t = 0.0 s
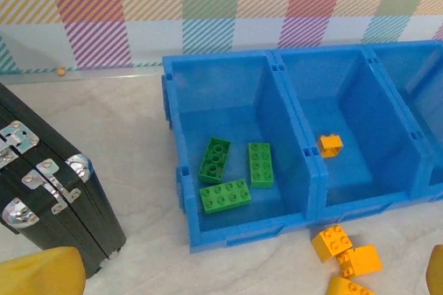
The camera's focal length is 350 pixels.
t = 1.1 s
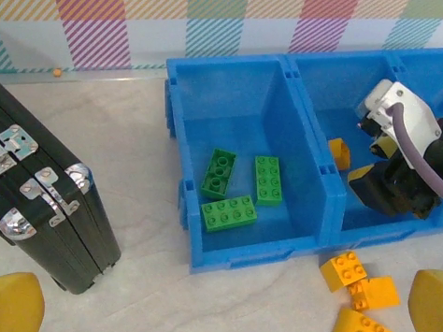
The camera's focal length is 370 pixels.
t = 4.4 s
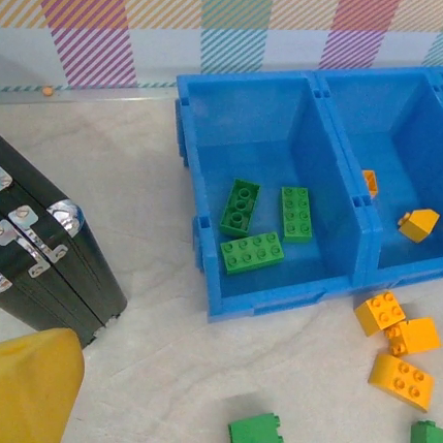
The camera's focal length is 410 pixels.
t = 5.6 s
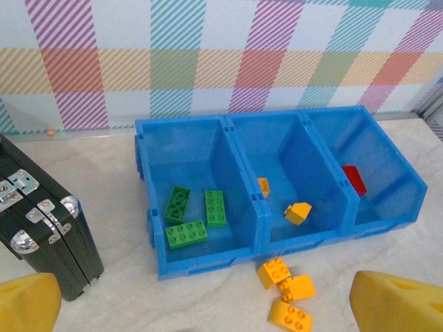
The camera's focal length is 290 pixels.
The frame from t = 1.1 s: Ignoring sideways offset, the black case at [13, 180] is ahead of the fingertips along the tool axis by 0.132 metres.
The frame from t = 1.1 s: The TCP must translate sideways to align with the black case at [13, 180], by 0.133 metres left.
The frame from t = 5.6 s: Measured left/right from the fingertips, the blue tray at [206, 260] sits 0.006 metres right.
